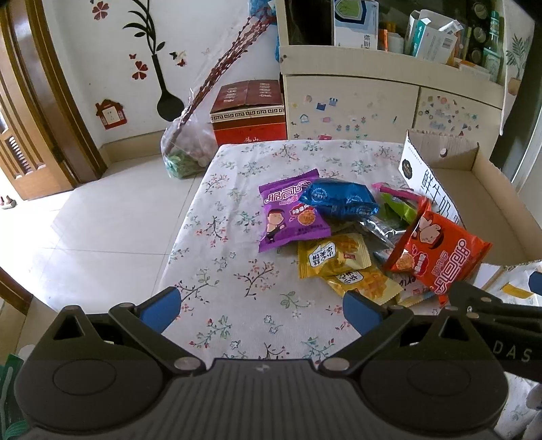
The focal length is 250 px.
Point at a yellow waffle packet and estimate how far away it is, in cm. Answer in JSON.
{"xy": [343, 253], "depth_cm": 27.8}
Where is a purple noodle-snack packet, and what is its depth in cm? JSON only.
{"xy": [290, 219], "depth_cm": 31.6}
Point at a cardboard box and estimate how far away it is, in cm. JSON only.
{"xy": [247, 112], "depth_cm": 63.8}
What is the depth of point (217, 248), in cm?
34.5
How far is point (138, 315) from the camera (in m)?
0.09
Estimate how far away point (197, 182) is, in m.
0.91
